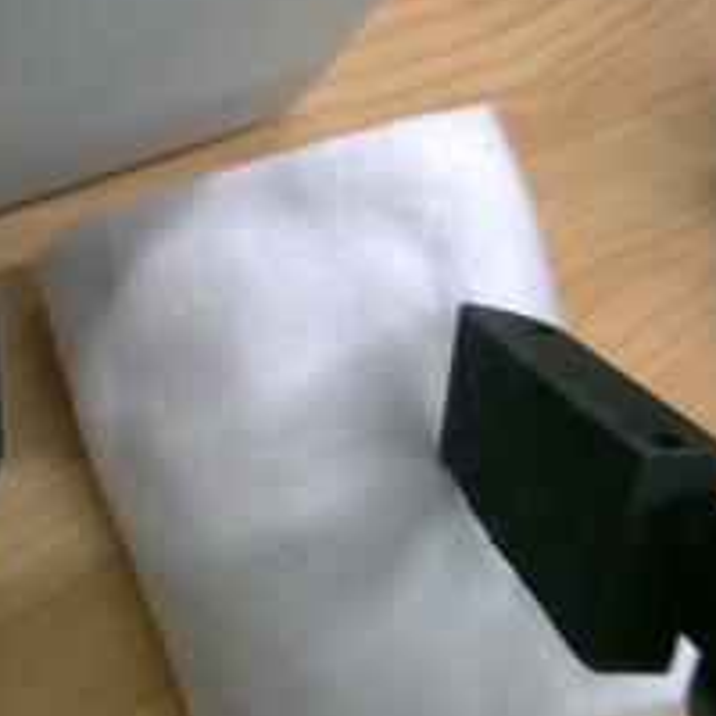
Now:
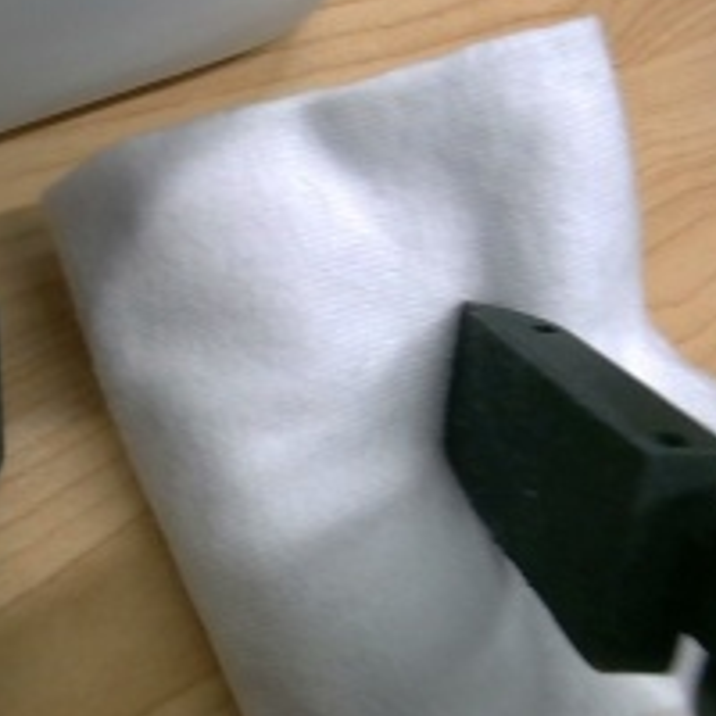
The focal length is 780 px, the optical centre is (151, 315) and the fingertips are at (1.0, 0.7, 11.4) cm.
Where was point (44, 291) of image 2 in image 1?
[35, 345]
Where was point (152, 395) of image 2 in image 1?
[126, 428]
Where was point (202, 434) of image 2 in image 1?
[165, 464]
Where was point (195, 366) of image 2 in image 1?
[159, 405]
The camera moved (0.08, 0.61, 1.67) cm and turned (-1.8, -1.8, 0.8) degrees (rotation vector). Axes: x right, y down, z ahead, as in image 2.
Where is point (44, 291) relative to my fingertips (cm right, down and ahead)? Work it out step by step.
In image 1: (35, 345)
Lens distortion: small
Without the rotation = (35, 345) rotated by (1.8, 1.8, -0.8) degrees = (60, 322)
Disparity in y = 322 - 291 = 31 px
Pixels from centre = 322 - 315 = 7 px
Depth = (focal length * move down - pixels from centre * move ahead) / disparity = (780 * 0.61 - 7 * 1.67) / 31 = (475.8 - 11.69) / 31 = 464.11 / 31 = 15.0 cm
Right of the camera = (x - centre x) * depth / focal length = (44 - 151) * 15.0 / 780 = -2.1 cm
Down from the camera = (y - centre y) * depth / focal length = (291 - 315) * 15.0 / 780 = -0.5 cm
Offset = (right, down, depth) - fingertips = (-2.1, -0.5, 15.0) - (1.0, 0.7, 11.4) = (-3.1, -1.2, 3.6) cm
Between the fingers? no
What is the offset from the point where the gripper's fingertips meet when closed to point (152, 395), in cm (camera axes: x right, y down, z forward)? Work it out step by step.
In image 1: (126, 428)
Lens distortion: small
Without the rotation = (126, 428) rotated by (1.8, 1.8, -0.8) degrees = (152, 403)
Disparity in y = 403 - 395 = 8 px, too small to triangulate
Estimated depth ≈ 11.8 cm
Right of the camera = (x - centre x) * depth / focal length = (152 - 151) * 11.8 / 780 = 0.0 cm
Down from the camera = (y - centre y) * depth / focal length = (395 - 315) * 11.8 / 780 = 1.2 cm
Offset = (right, down, depth) - fingertips = (0.0, 1.2, 11.8) - (1.0, 0.7, 11.4) = (-1.0, 0.5, 0.4) cm
Between the fingers? yes
